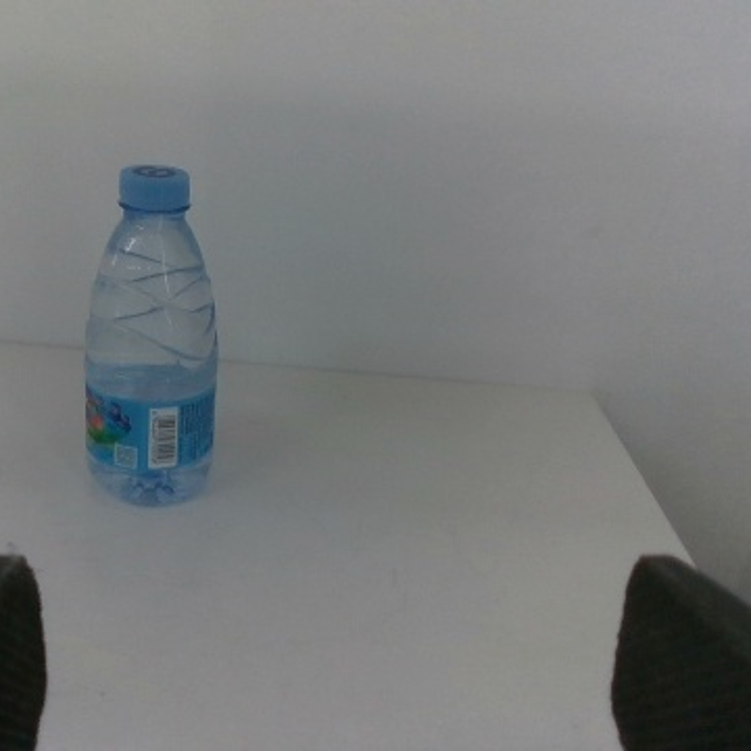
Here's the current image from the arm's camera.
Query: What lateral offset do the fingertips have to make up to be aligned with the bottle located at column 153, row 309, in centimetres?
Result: Something like 6.8 centimetres to the left.
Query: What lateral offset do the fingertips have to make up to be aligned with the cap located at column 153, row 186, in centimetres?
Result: Something like 6.6 centimetres to the left.
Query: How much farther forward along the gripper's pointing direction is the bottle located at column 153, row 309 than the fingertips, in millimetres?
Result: The bottle located at column 153, row 309: 323 millimetres.
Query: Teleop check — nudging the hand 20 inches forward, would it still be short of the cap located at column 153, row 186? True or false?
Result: false
